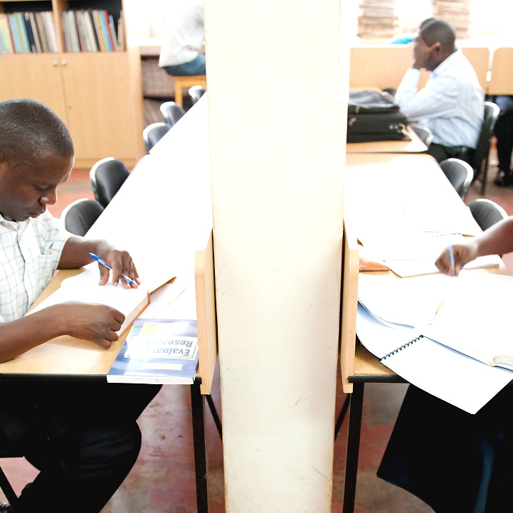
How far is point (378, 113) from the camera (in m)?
3.35
